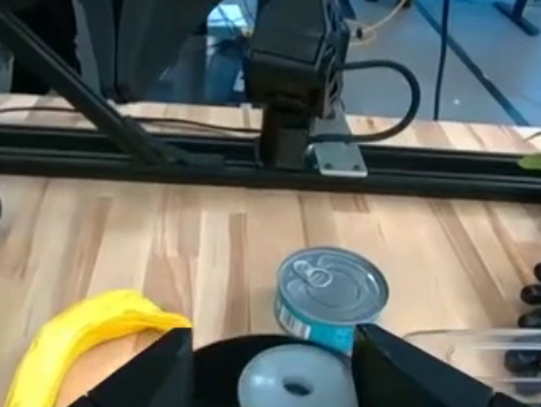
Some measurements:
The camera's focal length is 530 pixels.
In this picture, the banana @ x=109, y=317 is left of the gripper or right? Left
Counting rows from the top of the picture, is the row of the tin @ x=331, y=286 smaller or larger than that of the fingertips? Smaller
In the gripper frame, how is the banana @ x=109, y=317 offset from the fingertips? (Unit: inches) 3.9 inches to the left, 4.2 inches down and 9.3 inches forward
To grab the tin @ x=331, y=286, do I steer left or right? Right
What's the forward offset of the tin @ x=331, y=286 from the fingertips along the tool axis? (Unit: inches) Around 10.9 inches
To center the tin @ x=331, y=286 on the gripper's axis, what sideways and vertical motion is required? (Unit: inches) 2.5 inches to the right and 4.0 inches down
